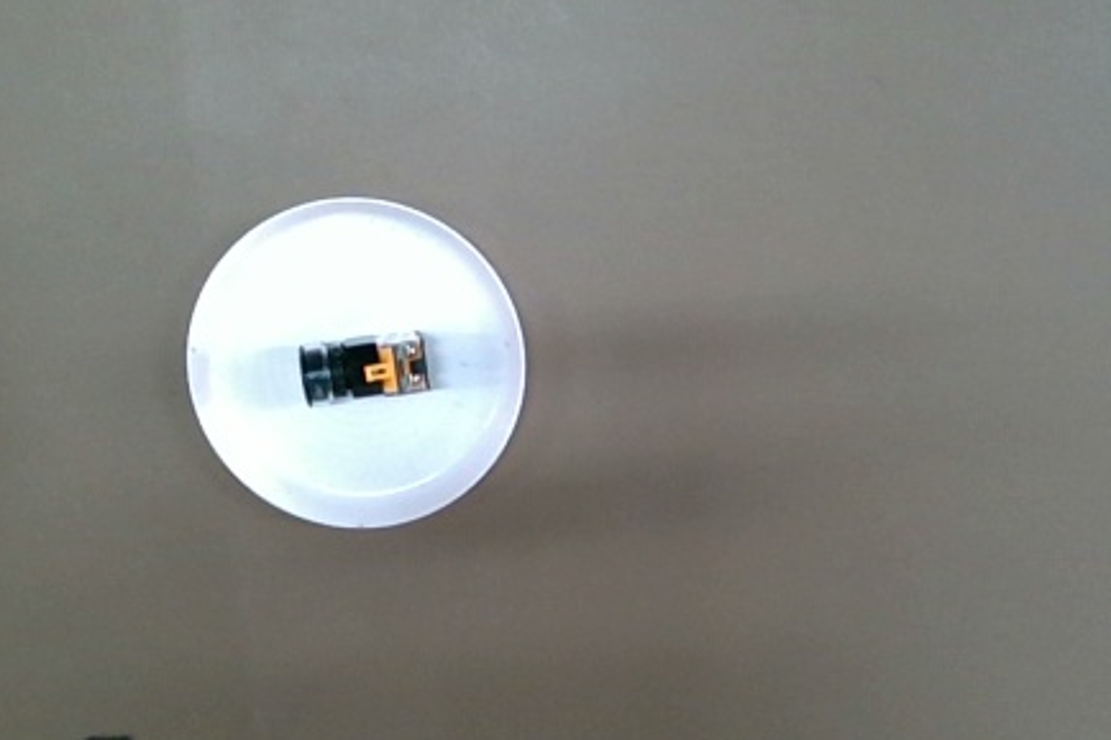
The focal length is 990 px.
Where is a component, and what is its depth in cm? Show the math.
Position in the image: (357, 367)
Edge pixels: (303, 374), (426, 361)
Apparent size = sqrt((426 - 303)**2 + (374 - 361)**2) = 124 px
Physical size ~ 6.5 cm
Distance = focal length * physical size / apparent size = 990 * 6.5 / 124 = 51.9 cm
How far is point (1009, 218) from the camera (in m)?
0.55
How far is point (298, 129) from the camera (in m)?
0.53
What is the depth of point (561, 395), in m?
0.57
